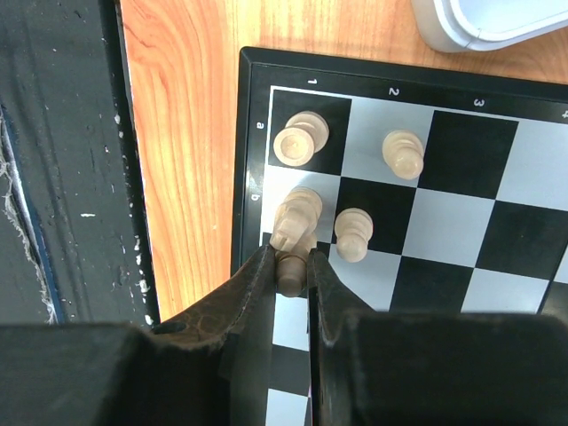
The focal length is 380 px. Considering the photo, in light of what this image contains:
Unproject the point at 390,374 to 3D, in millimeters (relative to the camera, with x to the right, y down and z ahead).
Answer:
(9, 13, 30)

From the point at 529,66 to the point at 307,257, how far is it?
115mm

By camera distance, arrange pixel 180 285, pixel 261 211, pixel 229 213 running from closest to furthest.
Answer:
pixel 261 211 < pixel 229 213 < pixel 180 285

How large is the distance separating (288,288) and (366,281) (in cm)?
5.3

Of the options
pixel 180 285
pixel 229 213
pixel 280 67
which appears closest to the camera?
pixel 280 67

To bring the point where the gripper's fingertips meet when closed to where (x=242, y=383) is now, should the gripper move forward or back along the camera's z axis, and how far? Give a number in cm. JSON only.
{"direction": "back", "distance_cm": 7.5}

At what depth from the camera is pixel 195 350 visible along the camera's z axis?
4.6 cm

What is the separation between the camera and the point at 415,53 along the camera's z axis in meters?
0.150

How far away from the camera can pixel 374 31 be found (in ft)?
0.495

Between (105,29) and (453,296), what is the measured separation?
199mm

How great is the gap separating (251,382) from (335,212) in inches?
3.65

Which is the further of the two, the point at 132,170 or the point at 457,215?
the point at 132,170

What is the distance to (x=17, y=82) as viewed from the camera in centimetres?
19.4

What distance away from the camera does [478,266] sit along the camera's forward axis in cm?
16.0

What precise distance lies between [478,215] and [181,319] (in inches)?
4.96

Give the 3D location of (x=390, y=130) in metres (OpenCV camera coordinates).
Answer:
(0.042, -0.033, 0.148)

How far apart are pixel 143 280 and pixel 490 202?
0.611ft

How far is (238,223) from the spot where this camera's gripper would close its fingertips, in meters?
0.040

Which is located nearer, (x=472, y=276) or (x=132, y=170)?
(x=472, y=276)

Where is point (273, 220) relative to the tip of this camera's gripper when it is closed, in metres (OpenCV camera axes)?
(-0.008, -0.014, 0.024)

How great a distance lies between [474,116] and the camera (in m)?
0.139

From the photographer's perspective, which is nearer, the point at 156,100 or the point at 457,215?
the point at 457,215

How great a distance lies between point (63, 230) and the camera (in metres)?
0.224

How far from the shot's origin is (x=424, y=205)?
155 mm

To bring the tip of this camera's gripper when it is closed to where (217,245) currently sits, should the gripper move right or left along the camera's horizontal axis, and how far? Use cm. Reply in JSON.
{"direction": "left", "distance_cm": 3.8}

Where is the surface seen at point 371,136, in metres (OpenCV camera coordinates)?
(0.035, -0.031, 0.150)

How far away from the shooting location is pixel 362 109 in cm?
14.7
